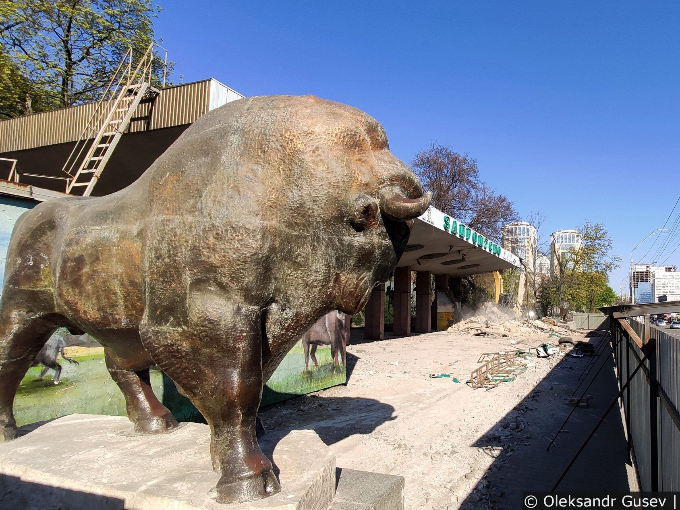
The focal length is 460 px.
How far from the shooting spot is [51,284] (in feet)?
10.7

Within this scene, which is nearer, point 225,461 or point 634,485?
point 225,461

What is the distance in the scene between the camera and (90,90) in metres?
18.3

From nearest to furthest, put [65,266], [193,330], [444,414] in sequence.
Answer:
[193,330]
[65,266]
[444,414]

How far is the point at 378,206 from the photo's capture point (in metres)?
2.63

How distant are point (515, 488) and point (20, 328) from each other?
5.51 meters

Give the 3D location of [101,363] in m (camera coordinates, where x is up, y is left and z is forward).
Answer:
(-1.43, 3.16, 6.16)

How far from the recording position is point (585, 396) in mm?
10726

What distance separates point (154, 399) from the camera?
388 centimetres

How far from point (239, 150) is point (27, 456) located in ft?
8.27

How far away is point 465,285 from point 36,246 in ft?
107

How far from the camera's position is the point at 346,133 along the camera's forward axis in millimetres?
2605

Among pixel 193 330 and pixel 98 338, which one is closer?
pixel 193 330

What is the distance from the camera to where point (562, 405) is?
9933 mm

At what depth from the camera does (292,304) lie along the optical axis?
2670mm

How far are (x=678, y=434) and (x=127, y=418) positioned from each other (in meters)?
4.29

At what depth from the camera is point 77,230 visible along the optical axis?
308 cm

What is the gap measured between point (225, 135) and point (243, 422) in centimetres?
163

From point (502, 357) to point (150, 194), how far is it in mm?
14908

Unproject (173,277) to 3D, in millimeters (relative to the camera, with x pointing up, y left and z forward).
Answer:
(-122, 916, 2547)

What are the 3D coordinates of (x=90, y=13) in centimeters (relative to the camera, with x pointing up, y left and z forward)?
(905, 937, 1742)

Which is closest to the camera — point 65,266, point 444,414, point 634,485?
point 65,266
